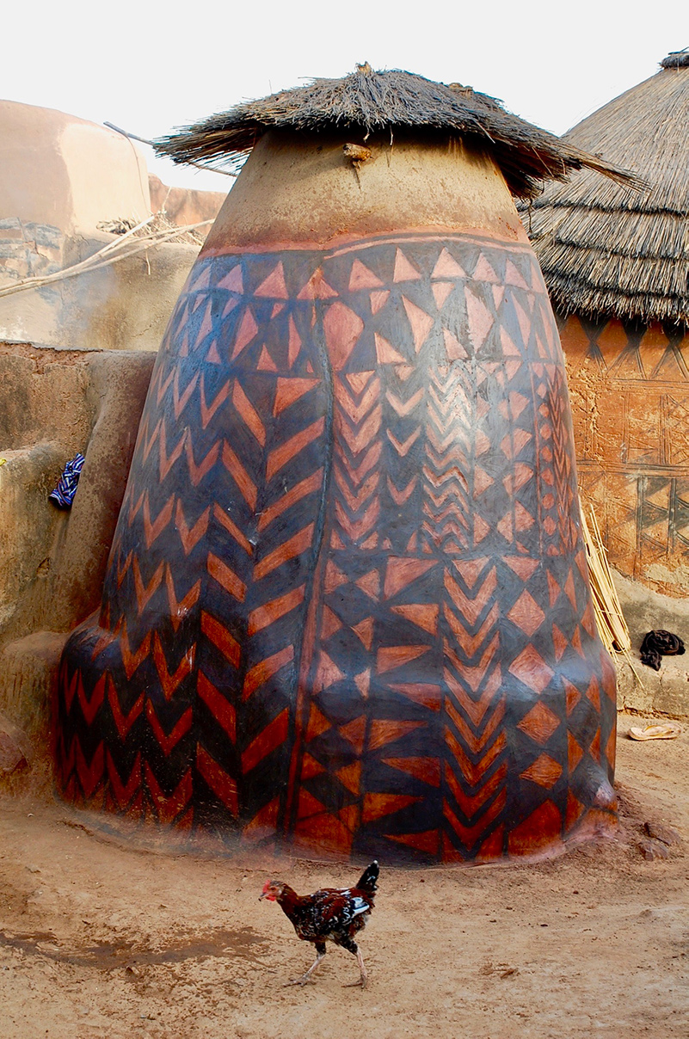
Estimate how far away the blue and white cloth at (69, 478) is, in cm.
468.8
